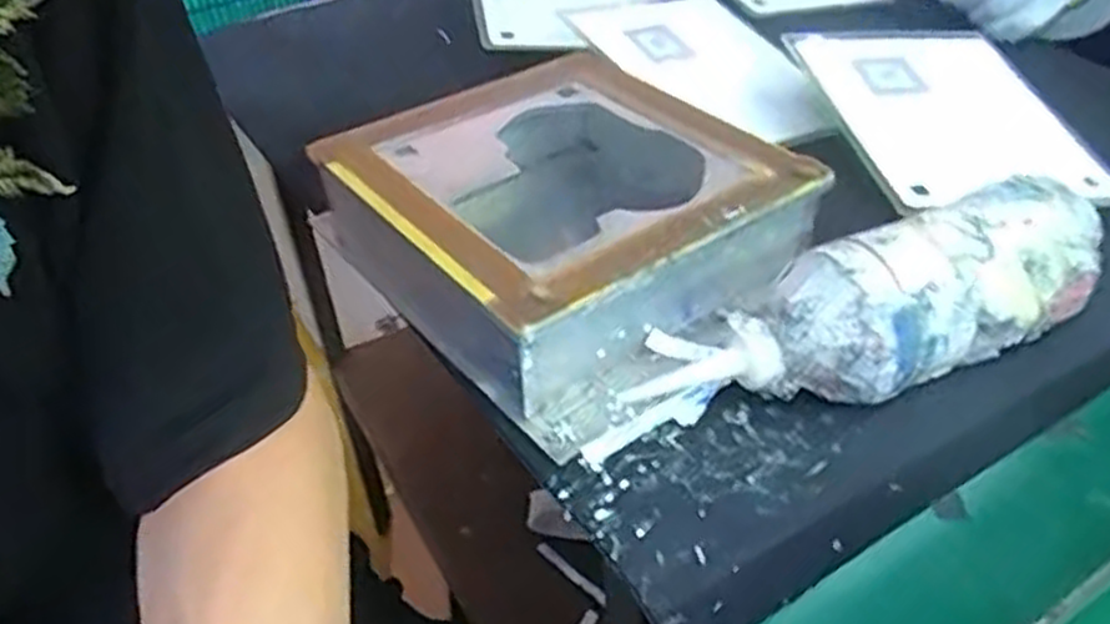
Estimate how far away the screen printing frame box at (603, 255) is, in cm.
49.7
